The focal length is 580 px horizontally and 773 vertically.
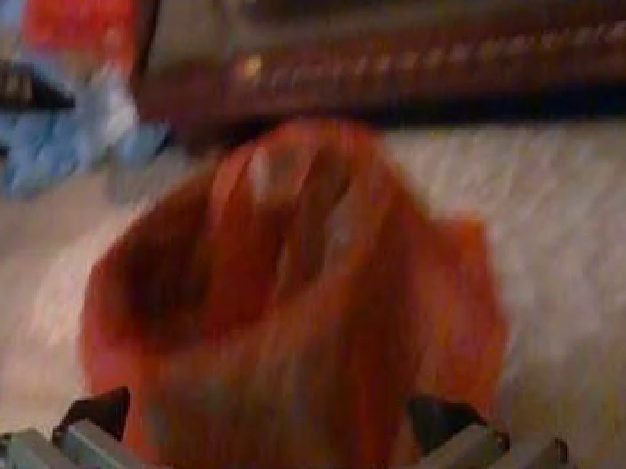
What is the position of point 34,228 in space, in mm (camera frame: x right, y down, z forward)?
(-597, -10, 1173)

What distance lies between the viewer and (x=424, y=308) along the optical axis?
36.7cm

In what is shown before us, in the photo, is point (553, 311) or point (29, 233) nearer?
point (553, 311)

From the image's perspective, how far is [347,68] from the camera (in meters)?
0.947

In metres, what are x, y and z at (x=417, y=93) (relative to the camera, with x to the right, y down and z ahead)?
(0.157, -0.165, 0.919)

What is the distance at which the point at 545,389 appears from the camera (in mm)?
601

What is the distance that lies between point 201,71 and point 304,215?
2.215 ft

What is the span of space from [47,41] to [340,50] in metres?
0.698

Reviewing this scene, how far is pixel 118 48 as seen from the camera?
119.7 cm

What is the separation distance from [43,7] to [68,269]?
517mm

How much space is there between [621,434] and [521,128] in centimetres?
47.5

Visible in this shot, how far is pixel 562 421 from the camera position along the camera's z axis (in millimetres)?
569

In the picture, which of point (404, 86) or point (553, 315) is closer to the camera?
point (553, 315)

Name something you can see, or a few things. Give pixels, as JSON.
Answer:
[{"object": "bag", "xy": [280, 285]}]

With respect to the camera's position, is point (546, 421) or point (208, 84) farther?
point (208, 84)

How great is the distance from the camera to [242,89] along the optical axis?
103.8cm

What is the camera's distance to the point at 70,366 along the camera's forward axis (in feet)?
2.625

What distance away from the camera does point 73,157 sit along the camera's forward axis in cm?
135.3
